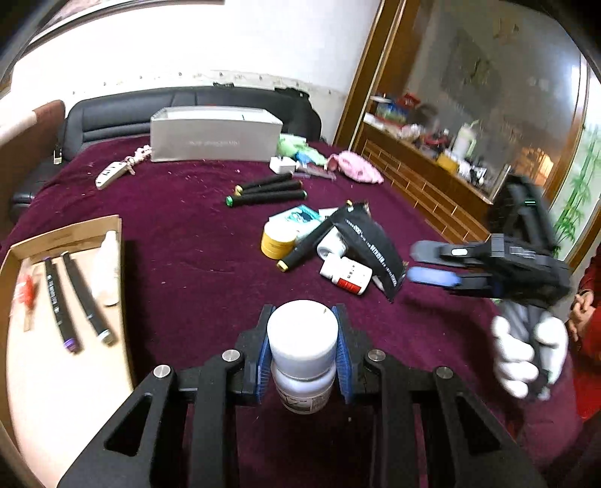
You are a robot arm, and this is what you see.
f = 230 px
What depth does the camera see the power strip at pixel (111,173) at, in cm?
Looks like 30.3 cm.
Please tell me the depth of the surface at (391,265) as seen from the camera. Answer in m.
Approximately 0.280 m.
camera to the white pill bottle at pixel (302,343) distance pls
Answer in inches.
Roughly 3.3 in.
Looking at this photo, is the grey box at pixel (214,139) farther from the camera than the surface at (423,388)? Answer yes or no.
yes
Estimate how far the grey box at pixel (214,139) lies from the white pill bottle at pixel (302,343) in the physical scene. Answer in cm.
Approximately 45.4 cm.
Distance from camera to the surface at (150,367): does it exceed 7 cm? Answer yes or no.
yes
